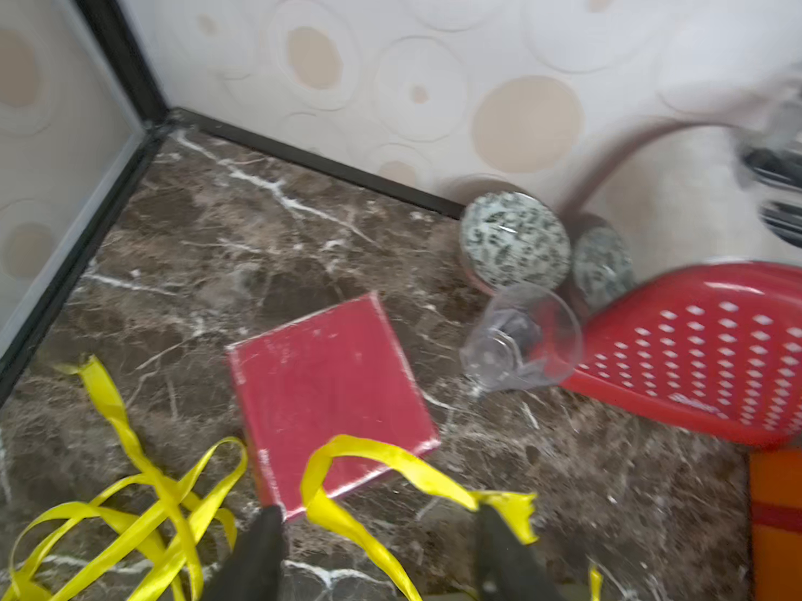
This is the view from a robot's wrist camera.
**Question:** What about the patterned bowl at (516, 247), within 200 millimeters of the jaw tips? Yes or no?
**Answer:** no

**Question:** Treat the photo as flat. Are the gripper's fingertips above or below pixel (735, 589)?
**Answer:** above

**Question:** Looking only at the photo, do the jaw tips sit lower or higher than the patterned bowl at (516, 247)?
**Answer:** lower

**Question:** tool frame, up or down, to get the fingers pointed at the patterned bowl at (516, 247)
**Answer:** down

